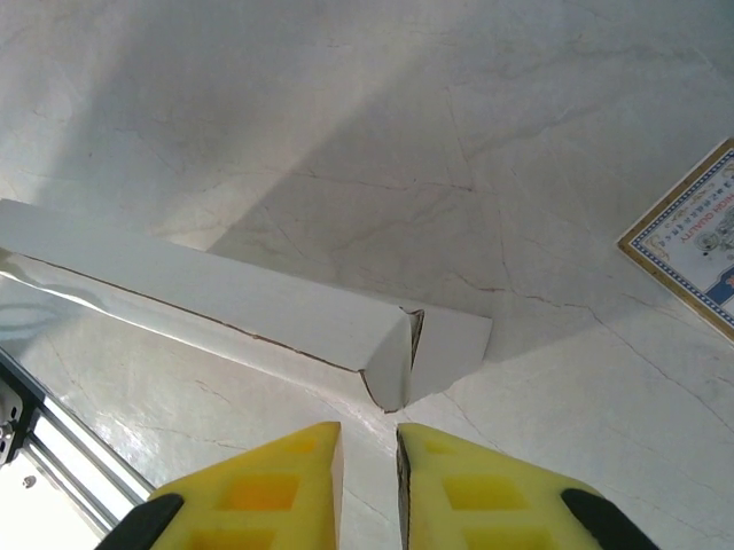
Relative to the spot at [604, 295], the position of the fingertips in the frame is lower.
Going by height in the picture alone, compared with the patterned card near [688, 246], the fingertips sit lower.
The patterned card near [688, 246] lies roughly 16.7 cm from the fingertips.
